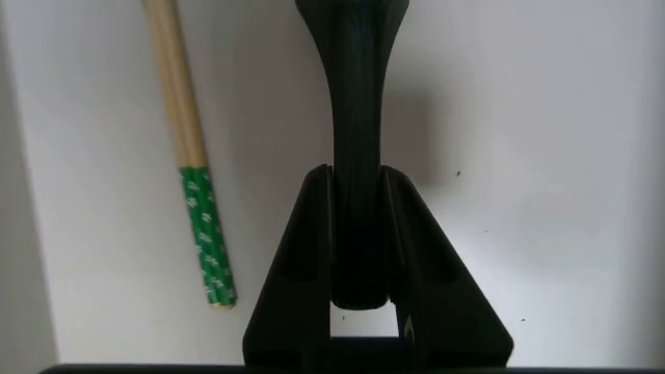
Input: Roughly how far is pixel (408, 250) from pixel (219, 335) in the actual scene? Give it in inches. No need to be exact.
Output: My estimate is 5 inches.
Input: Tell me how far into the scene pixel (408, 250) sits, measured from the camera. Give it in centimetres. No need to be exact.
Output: I'd say 9 centimetres.
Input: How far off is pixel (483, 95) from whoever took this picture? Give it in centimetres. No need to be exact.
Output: Close to 16 centimetres.
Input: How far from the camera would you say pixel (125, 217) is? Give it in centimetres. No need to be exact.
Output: The depth is 18 centimetres.
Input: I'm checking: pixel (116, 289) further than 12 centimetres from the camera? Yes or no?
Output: yes
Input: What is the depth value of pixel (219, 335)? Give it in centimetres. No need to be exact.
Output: Estimated at 18 centimetres.
